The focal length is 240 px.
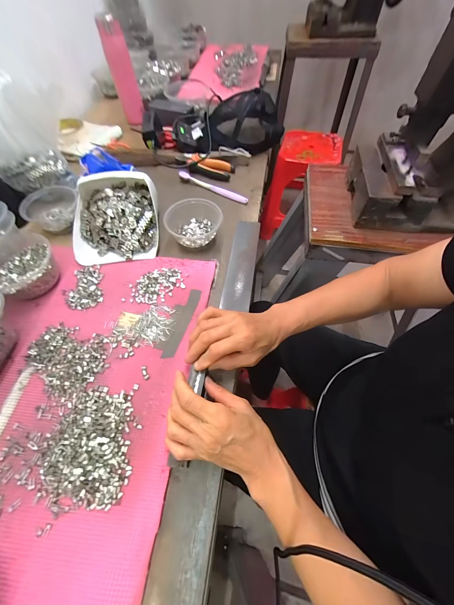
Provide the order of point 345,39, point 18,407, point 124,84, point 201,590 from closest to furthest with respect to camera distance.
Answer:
point 201,590, point 18,407, point 124,84, point 345,39

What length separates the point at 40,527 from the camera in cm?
26.1

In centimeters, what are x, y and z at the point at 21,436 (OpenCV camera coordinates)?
(-25.7, 16.8, 30.6)

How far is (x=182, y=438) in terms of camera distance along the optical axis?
0.880ft

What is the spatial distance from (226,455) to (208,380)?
0.289 feet

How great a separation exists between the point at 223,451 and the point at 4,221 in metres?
0.536

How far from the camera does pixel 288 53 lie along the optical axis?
1176 millimetres

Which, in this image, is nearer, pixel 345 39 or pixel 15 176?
pixel 15 176

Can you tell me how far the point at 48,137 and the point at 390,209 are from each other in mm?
753

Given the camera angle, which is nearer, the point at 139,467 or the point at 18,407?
the point at 139,467

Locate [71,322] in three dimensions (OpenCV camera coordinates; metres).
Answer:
(-0.246, 0.031, 0.387)

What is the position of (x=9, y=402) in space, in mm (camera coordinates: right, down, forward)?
(-293, 135, 329)

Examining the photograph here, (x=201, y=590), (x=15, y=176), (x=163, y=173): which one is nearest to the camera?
(x=201, y=590)

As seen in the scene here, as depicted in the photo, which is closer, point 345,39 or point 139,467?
point 139,467

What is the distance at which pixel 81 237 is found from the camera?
46.2cm

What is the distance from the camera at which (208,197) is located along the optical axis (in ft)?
1.874

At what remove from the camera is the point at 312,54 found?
113.1 centimetres

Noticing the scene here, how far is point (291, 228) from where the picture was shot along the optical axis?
2.702 feet

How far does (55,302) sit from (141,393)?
224 mm

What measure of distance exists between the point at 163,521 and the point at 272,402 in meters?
0.622

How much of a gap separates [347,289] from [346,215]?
0.972 feet

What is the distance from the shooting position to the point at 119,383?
0.336 metres

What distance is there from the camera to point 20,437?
0.305 m
